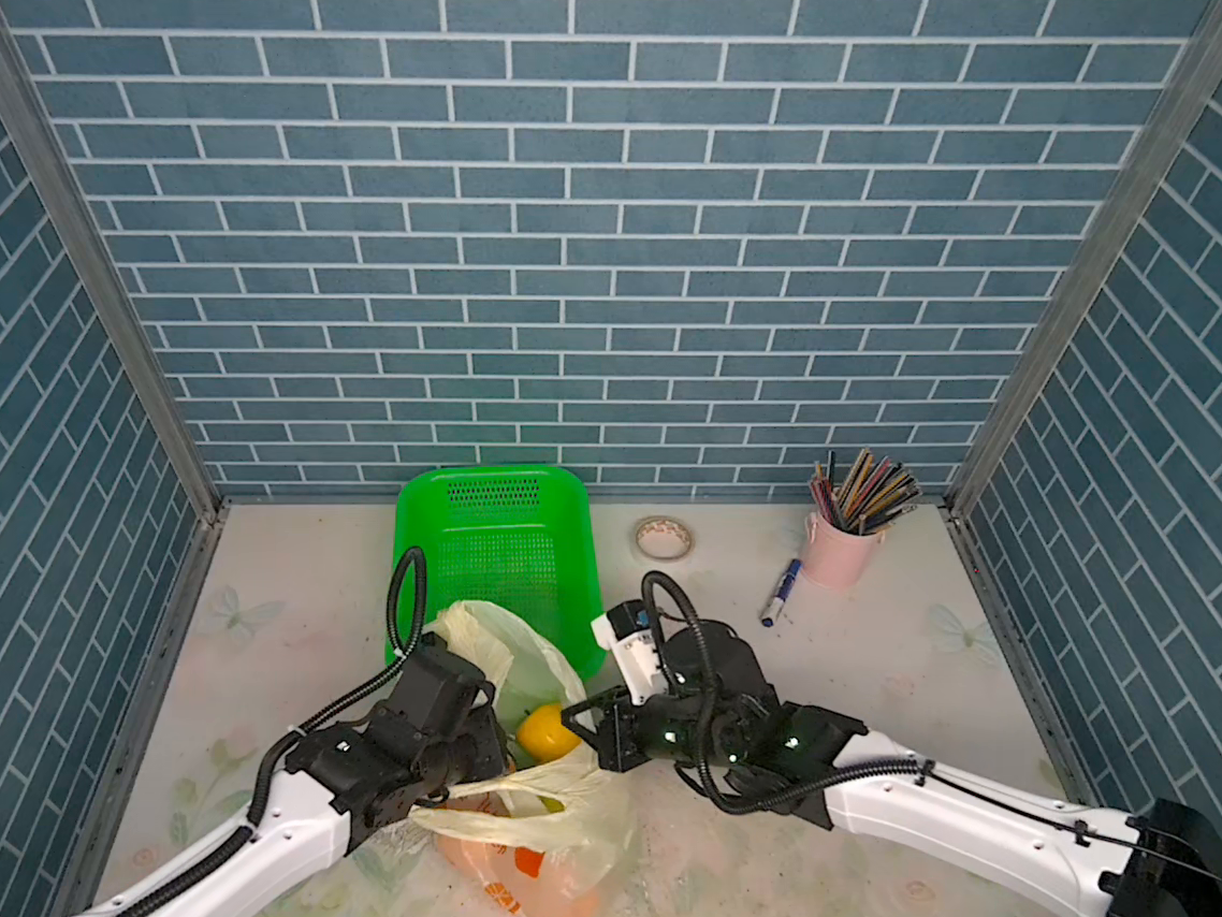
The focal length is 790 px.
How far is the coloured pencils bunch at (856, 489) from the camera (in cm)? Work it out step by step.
Edges: (824, 521), (888, 457)
Physical size ≈ 12.0 cm
Size in the image = √((888 − 824)² + (521 − 457)²) = 91 px
Distance = focal length × physical size ÷ size in the image = 790 × 12.0 ÷ 91 = 104.2 cm
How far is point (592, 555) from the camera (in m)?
1.047
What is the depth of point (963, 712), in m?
1.017
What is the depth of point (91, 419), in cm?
97.1
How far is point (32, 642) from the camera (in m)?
0.855
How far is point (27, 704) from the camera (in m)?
0.844
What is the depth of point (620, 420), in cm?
114.7
